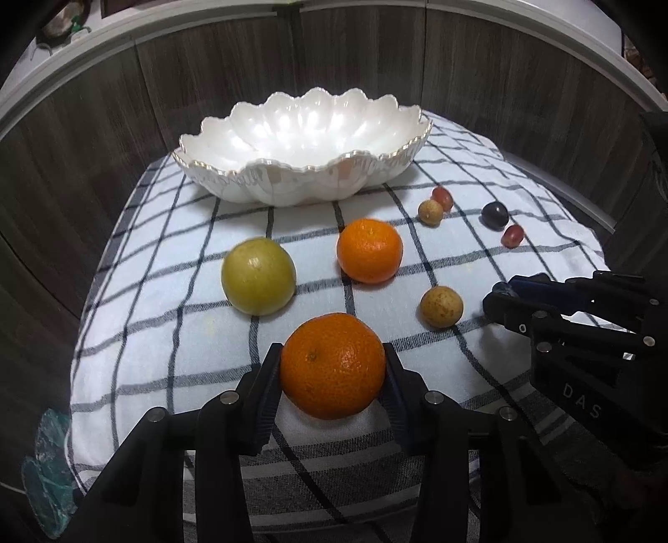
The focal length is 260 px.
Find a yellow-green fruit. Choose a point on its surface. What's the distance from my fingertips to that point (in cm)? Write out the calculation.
Where the fingertips would meet: at (329, 351), depth ≈ 13.1 cm
Yellow-green fruit: at (258, 282), depth ≈ 14.1 cm
Forward = object depth - fingertip depth = 14.1 - 13.1 = 1.0 cm
Right of the fingertips ≈ -4.0 cm
Down from the fingertips ≈ -3.6 cm
Straight-line distance = √(forward² + right² + down²) = √(1.0² + (-4.0)² + (-3.6)²) = 5.5 cm
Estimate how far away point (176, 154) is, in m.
0.193
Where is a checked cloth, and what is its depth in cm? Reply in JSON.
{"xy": [167, 334], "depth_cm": 15.7}
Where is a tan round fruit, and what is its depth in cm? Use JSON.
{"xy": [441, 307], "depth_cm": 13.9}
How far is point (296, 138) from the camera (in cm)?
32.6
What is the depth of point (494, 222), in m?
0.199
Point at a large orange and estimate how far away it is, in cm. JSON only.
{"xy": [332, 366], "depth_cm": 9.1}
